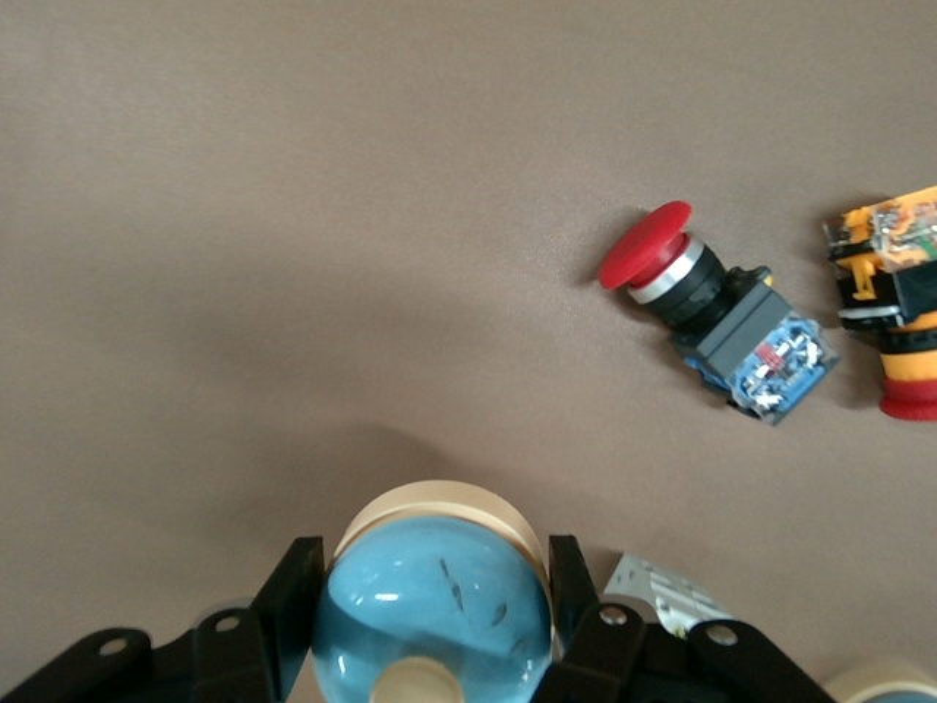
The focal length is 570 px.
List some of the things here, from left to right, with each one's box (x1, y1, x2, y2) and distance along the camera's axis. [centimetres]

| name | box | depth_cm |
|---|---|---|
| beige round object | [332, 480, 549, 600] | 14.7 |
| white plastic part | [605, 555, 732, 637] | 19.3 |

